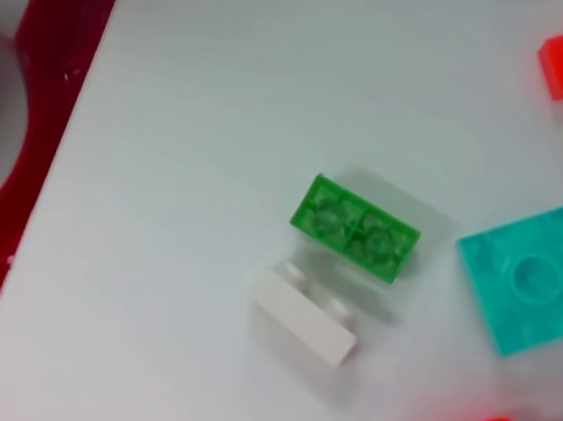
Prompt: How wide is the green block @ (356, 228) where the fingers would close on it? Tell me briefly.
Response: In reality, the green block @ (356, 228) is 1.6 cm wide.

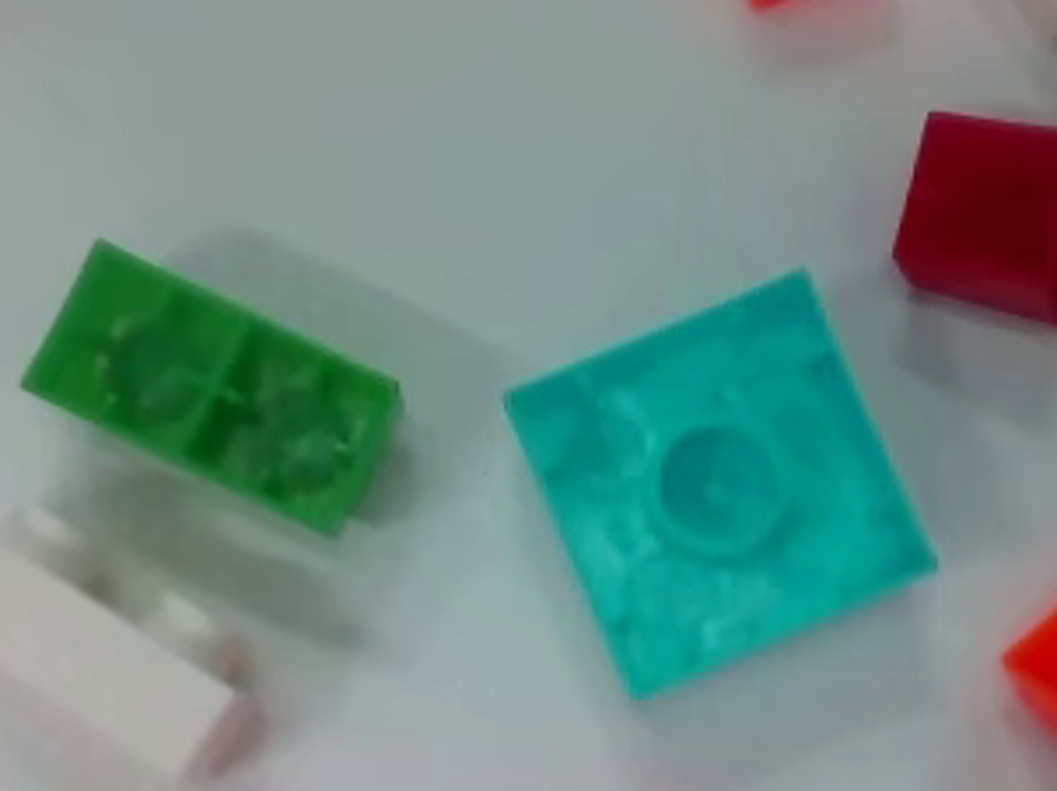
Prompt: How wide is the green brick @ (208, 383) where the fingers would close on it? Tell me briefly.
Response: In reality, the green brick @ (208, 383) is 1.6 cm wide.

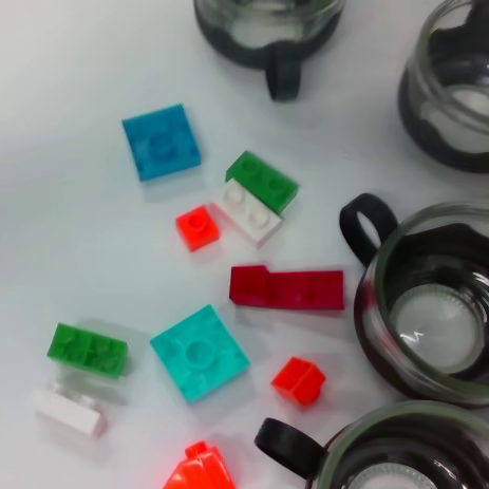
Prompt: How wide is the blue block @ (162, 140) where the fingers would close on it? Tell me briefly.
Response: In reality, the blue block @ (162, 140) is 3.1 cm wide.

